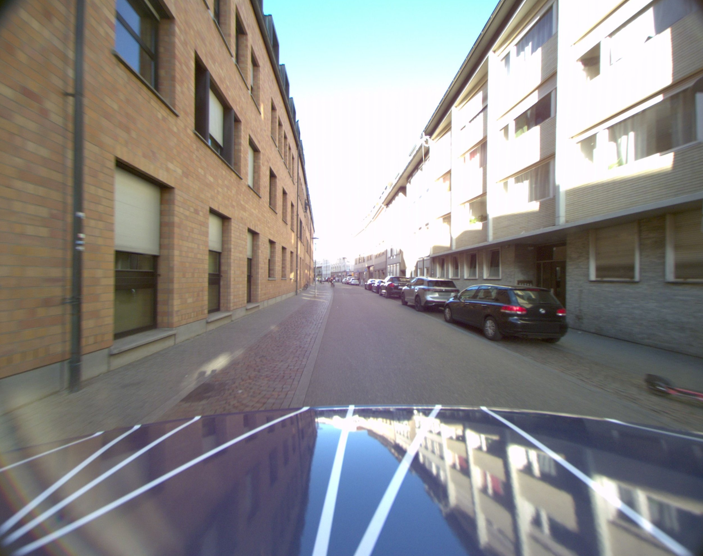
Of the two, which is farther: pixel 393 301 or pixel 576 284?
pixel 393 301

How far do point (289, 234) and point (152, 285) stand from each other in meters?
13.3

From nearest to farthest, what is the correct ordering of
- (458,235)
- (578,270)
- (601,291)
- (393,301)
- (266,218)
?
(601,291)
(578,270)
(266,218)
(458,235)
(393,301)

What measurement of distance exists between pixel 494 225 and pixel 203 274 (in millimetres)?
11289

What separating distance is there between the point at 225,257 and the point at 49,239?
5.34 meters

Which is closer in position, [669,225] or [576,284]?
[669,225]

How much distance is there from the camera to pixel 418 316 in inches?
445

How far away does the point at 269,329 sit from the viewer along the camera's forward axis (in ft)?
28.3

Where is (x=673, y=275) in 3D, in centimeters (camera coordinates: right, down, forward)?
(710, -5, 565)

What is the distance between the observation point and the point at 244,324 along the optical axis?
9133mm

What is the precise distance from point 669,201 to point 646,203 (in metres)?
0.38

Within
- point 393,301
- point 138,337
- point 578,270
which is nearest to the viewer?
point 138,337

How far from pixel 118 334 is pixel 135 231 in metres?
2.01

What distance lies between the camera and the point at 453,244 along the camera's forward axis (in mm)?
14843

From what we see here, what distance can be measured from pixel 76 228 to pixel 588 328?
11.8 m

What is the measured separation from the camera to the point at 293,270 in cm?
2059

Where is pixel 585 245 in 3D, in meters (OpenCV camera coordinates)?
(7.06, -0.97, 7.73)

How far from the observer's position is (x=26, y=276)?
3.10 m

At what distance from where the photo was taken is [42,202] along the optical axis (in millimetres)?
3257

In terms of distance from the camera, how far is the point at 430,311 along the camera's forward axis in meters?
13.1

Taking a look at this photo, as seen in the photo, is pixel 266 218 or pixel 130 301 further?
pixel 266 218

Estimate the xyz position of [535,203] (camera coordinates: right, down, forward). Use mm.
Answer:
(7015, -2840, 9729)

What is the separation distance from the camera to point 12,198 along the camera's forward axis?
2.97 meters
